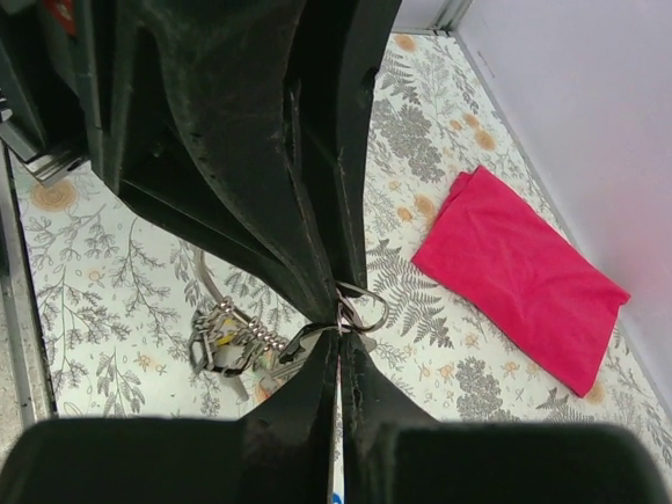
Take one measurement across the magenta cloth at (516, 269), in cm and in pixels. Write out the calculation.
Physical size: about 29.3 cm
Endpoints: (441, 209), (607, 342)
Apparent size = sqrt((607 - 441)^2 + (342 - 209)^2) = 213 px
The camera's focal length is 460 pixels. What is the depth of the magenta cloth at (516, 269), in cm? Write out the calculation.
Distance = focal length * physical size / apparent size = 460 * 29.3 / 213 = 63.3 cm
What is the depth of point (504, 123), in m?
0.769
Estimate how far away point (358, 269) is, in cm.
14.7
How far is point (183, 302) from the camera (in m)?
0.446
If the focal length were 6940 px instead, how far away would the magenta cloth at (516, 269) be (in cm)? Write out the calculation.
Distance = focal length * physical size / apparent size = 6940 * 29.3 / 213 = 954.7 cm
